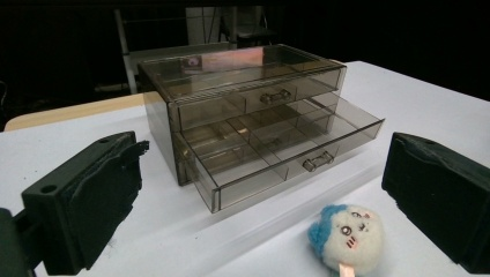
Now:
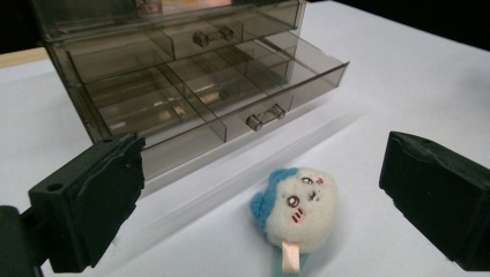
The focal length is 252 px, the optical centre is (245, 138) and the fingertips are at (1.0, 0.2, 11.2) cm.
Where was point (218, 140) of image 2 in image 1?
[280, 178]
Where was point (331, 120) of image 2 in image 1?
[370, 167]
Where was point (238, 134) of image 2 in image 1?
[296, 174]
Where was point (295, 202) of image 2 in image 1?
[348, 231]
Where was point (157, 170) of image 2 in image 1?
[230, 201]
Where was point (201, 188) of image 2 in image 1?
[264, 218]
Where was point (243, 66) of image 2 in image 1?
[294, 119]
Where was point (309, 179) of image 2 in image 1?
[357, 214]
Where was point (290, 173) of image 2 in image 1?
[341, 208]
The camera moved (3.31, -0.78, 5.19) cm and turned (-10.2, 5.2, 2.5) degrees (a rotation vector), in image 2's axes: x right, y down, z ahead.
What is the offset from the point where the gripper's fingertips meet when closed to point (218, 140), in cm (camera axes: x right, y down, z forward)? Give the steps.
Same point in image 1: (280, 178)
Lens distortion: small
Corrected for the turn = (280, 178) rotated by (10.2, -5.2, -2.5) degrees = (257, 132)
Disparity in x = 257 − 218 = 39 px
Pixels from centre = 257 − 245 = 12 px
Depth = (focal length × move right − pixels from centre × move ahead) / disparity = (252 × 3.31 − 12 × 5.19) / 39 = (834.12 − 62.28) / 39 = 771.84 / 39 = 19.8 cm
Right of the camera = (x − centre x) × depth / focal length = (218 − 245) × 19.8 / 252 = -2.1 cm
Down from the camera = (y − centre y) × depth / focal length = (140 − 138) × 19.8 / 252 = 0.2 cm
Offset = (right, down, depth) − fingertips = (-2.1, 0.2, 19.8) − (1.0, 0.2, 11.2) = (-3.1, 0.0, 8.6) cm
Between the fingers? no
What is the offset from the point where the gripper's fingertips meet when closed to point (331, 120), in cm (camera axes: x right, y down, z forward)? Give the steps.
Same point in image 1: (370, 167)
Lens distortion: small, but the parallax is too slight for a reliable depth
Depth ≈ 27.5 cm
Right of the camera = (x − centre x) × depth / focal length = (331 − 245) × 27.5 / 252 = 9.4 cm
Down from the camera = (y − centre y) × depth / focal length = (120 − 138) × 27.5 / 252 = -2.0 cm
Offset = (right, down, depth) − fingertips = (9.4, -2.0, 27.5) − (1.0, 0.2, 11.2) = (8.4, -2.2, 16.3) cm
Between the fingers? no
